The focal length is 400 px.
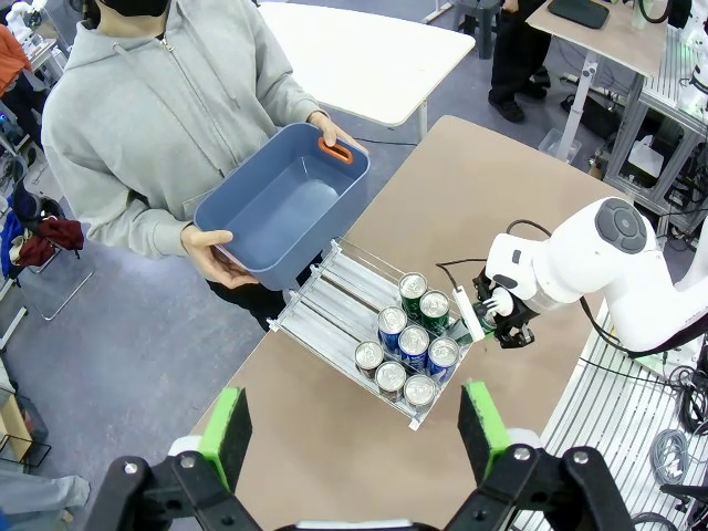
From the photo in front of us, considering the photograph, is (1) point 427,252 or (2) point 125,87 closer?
(2) point 125,87

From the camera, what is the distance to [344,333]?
82.1 cm

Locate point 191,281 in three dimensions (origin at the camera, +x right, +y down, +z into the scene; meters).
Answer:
(-0.876, 0.071, 2.010)

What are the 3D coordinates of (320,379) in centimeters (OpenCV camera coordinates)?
(-7.2, 22.7, 78.7)

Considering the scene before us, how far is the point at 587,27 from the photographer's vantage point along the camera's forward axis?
1263 millimetres

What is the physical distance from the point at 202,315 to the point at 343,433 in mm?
1397

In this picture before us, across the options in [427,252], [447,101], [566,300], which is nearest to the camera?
[566,300]

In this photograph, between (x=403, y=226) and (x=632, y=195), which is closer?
(x=403, y=226)

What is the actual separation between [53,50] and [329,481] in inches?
148.57

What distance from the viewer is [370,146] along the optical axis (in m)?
2.31

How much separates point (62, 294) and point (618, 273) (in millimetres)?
2809

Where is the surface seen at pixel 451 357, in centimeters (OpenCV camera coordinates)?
(15.9, 14.7, 63.2)

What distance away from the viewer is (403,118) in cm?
110.9

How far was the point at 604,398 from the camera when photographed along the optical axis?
2.589ft

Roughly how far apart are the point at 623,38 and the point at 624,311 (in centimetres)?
155.4

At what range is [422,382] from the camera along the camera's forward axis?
634 mm

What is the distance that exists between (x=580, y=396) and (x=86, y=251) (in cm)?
276.5

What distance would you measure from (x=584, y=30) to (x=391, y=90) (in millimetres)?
950

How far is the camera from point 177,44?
20.70 inches

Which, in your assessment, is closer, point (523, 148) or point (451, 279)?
point (451, 279)

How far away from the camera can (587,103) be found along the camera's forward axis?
2.21 meters

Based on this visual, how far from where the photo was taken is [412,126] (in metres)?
2.35

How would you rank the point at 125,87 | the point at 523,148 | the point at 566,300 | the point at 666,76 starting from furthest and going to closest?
the point at 666,76, the point at 523,148, the point at 125,87, the point at 566,300
